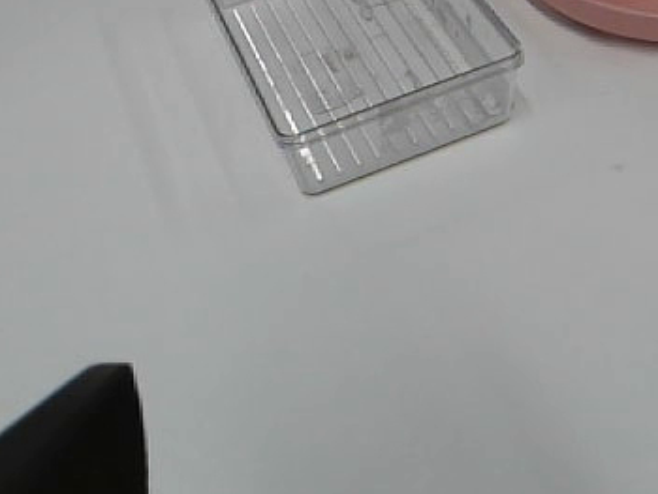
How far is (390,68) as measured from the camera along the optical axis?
0.530 metres

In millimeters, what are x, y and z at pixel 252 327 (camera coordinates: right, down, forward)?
(-35, 37, 437)

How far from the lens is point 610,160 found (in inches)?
18.32

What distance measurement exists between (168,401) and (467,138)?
20.2 cm

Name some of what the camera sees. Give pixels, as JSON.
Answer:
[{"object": "empty clear box", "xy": [352, 29]}]

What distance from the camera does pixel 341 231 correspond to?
1.522ft

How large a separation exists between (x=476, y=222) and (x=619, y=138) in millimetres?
94

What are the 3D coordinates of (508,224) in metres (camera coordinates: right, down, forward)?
(0.088, -0.011, 0.450)

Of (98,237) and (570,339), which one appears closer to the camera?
(570,339)

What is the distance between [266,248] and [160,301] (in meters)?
0.055

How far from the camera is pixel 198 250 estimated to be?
46.9cm

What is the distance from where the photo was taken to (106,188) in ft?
1.654

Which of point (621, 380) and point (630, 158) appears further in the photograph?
point (630, 158)

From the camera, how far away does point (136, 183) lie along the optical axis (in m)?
0.504

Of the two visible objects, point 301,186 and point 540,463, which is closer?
point 540,463

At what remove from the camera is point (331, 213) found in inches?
18.55

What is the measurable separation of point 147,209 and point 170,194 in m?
0.014

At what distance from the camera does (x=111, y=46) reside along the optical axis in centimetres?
57.8
